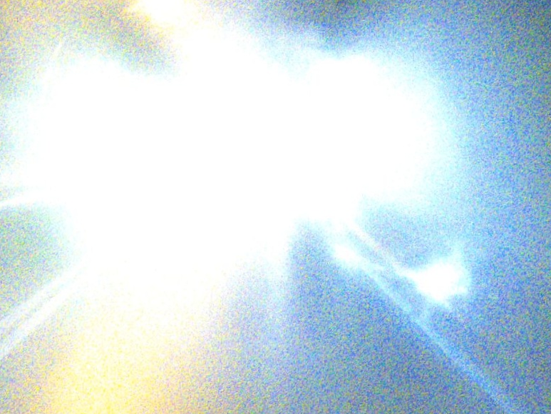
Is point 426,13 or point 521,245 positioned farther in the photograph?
point 426,13

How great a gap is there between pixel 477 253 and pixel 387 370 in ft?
22.1

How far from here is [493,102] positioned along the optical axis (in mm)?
15943

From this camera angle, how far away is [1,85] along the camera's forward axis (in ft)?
103

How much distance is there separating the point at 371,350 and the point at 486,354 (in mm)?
971

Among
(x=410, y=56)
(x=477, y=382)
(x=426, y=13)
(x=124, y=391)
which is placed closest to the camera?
(x=124, y=391)

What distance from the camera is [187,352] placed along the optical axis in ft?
27.6

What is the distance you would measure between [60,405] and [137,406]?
1.45 feet

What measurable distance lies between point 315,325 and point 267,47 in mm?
39430

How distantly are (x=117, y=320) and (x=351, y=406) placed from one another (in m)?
3.37

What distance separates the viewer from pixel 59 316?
1001cm

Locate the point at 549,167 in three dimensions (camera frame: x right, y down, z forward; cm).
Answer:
(301, -42, 1274)

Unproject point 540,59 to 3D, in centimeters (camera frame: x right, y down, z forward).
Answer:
(305, -162, 1328)

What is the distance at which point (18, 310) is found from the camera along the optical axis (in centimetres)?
1016

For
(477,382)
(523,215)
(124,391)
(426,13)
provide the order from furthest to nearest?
1. (426,13)
2. (523,215)
3. (477,382)
4. (124,391)

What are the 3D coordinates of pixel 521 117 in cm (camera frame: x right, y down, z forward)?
(303, -106, 1426)

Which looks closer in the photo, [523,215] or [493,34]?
[523,215]

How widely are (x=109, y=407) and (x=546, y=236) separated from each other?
7.30 metres

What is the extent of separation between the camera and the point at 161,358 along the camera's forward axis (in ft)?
27.0

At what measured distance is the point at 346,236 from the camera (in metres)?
19.0

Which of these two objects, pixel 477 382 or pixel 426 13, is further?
pixel 426 13

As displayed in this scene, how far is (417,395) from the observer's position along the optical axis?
7175 millimetres

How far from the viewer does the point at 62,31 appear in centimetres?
3575
